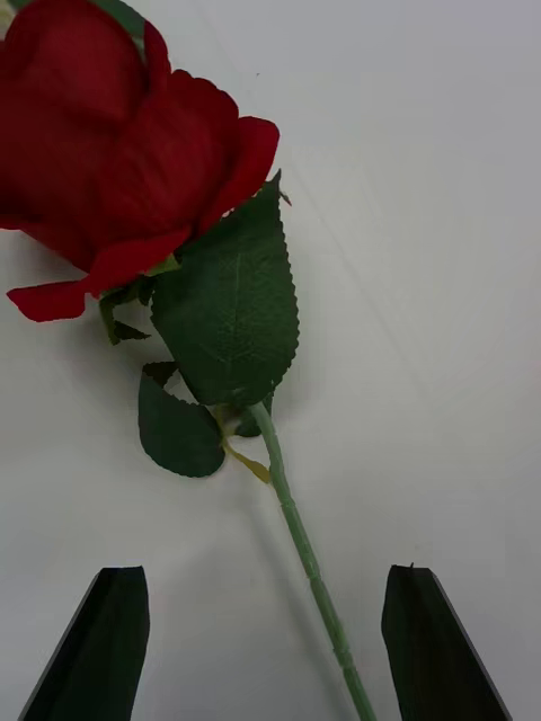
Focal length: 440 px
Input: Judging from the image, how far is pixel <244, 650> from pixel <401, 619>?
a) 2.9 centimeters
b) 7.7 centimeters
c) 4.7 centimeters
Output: b) 7.7 centimeters
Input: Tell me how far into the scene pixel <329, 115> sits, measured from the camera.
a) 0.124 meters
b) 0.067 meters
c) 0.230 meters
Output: c) 0.230 meters
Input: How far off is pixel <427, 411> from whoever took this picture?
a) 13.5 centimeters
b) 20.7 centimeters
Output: b) 20.7 centimeters
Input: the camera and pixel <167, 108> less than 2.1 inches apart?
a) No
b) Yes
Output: a) No
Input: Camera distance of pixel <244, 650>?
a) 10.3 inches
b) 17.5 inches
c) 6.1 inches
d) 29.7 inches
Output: c) 6.1 inches
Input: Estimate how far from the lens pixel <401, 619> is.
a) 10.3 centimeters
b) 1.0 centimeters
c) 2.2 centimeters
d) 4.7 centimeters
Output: a) 10.3 centimeters
